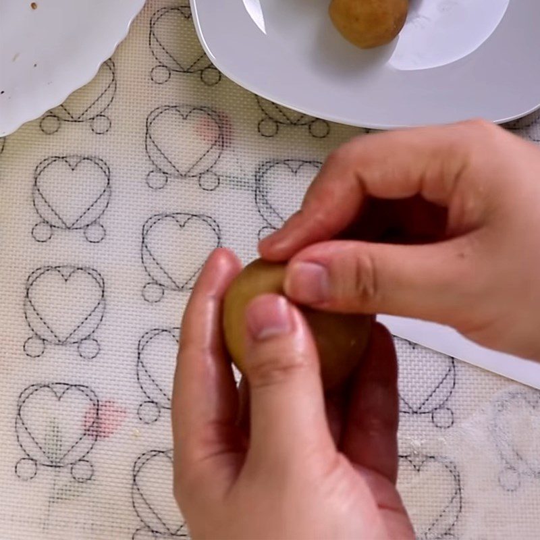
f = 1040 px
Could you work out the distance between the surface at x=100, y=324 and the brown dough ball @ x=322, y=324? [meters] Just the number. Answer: 0.135
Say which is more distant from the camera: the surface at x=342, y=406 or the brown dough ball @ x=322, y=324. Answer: surface at x=342, y=406
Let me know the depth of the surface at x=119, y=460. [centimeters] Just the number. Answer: 41.4
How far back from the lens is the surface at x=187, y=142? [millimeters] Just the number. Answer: 452
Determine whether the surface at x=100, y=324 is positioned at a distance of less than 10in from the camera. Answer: No.
